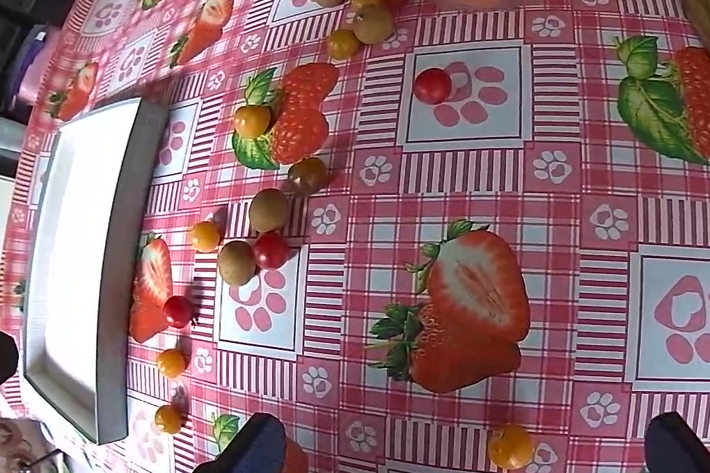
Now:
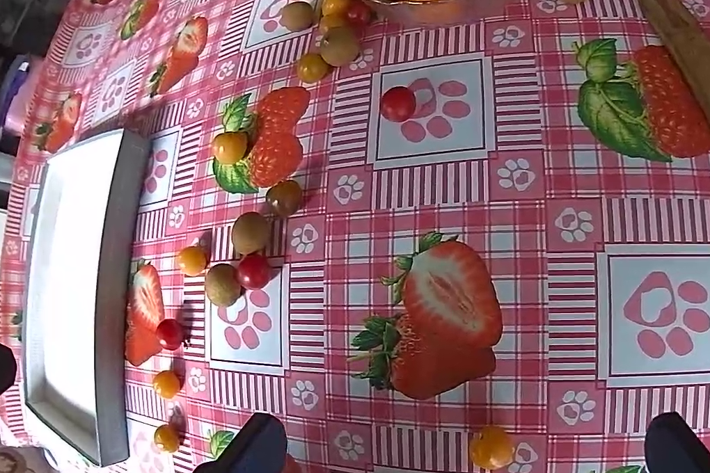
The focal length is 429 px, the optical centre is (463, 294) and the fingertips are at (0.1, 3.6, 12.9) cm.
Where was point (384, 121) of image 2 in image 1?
[416, 103]
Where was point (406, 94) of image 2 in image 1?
[442, 76]
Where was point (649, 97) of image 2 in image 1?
[688, 98]
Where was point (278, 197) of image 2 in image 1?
[300, 174]
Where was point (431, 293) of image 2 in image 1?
[457, 284]
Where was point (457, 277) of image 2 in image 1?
[486, 268]
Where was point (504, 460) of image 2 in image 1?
[523, 460]
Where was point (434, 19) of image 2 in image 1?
[473, 2]
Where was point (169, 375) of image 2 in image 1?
[174, 354]
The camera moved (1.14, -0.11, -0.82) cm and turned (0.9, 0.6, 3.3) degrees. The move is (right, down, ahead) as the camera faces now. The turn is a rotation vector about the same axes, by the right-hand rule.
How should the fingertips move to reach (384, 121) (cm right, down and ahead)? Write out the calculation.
In image 1: (416, 103)
Lens distortion: too large to triangulate
Estimated depth ≈ 23.8 cm
Right of the camera ≈ -4.7 cm
Down from the camera ≈ -10.4 cm
Offset = (right, down, depth) - fingertips = (-4.7, -10.4, 23.8) - (0.1, 3.6, 12.9) = (-4.8, -14.0, 10.9) cm
If I closed now, would that point be between the fingertips? no
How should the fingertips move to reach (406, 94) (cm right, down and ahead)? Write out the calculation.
In image 1: (442, 76)
Lens distortion: too large to triangulate
Estimated depth ≈ 22.0 cm
Right of the camera ≈ -3.2 cm
Down from the camera ≈ -11.2 cm
Offset = (right, down, depth) - fingertips = (-3.2, -11.2, 22.0) - (0.1, 3.6, 12.9) = (-3.3, -14.8, 9.1) cm
If I closed now, would that point be between the fingertips? no
